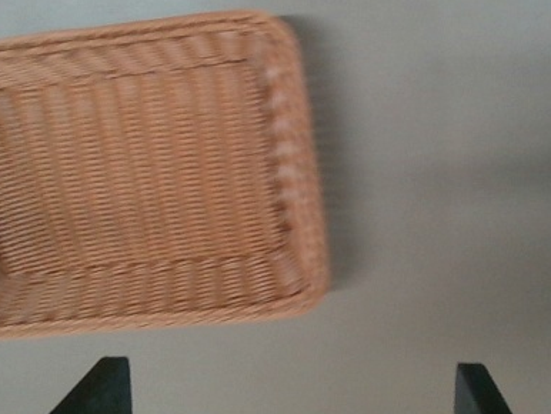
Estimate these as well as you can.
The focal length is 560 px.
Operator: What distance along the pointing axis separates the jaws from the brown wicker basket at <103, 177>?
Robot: 33.6 cm
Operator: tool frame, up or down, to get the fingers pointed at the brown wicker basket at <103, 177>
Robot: Up
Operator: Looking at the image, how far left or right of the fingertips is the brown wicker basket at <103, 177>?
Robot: Left by 19.3 cm
